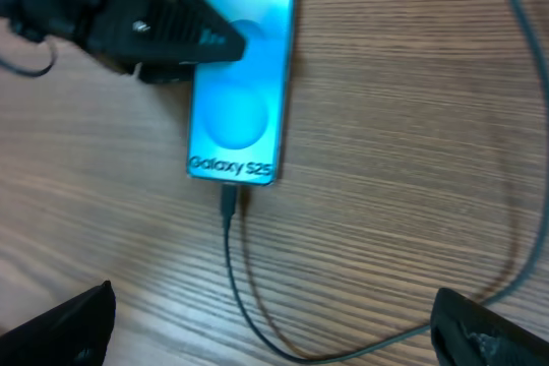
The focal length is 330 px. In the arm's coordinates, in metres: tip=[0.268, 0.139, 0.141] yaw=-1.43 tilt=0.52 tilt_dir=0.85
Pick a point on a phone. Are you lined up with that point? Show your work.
Phone: pixel (241, 86)
Spot straight below the gripper: (348, 222)
Error right in the picture ≈ -0.081 m
Error up in the picture ≈ 0.100 m
Picture right, in the arm's axes = (cos(yaw), sin(yaw)) = (cos(-1.43), sin(-1.43)) = (0.140, -0.990)
Picture up, in the arm's axes = (-sin(yaw), cos(yaw)) = (0.990, 0.140)
Move = error right × picture right + error up × picture up = -0.081 × (0.140, -0.990) + 0.100 × (0.990, 0.140) = (0.088, 0.094) m
New position = tip + move = (0.268, 0.139) + (0.088, 0.094) = (0.356, 0.233) m
Distance to move = √(0.088² + 0.094²) = 0.129 m
Lined up (within 0.02 m)? 0.129 ≥ 0.02, so no
